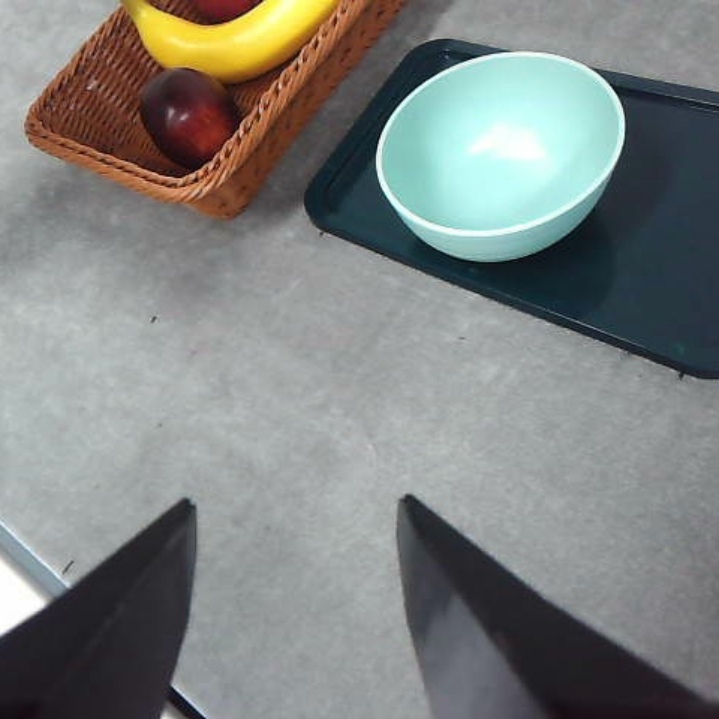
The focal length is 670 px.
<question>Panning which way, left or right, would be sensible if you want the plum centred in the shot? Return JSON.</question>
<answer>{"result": "left"}</answer>
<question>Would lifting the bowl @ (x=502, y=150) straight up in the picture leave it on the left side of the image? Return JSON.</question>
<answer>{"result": "no"}</answer>
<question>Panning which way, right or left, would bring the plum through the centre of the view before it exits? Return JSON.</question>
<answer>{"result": "left"}</answer>
